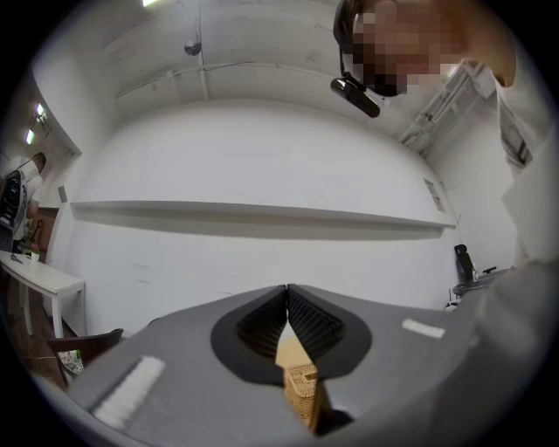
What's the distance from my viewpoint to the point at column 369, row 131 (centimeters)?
That's 144.4 centimeters.
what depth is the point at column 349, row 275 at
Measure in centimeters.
Looks like 81.0 centimeters.
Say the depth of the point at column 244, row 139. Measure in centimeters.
Roughly 92.9 centimeters from the viewpoint.
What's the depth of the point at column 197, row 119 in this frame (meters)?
About 0.997 meters from the camera.
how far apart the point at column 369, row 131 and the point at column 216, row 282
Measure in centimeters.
Best guess: 242.8 centimeters.
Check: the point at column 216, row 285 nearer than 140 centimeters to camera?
Yes
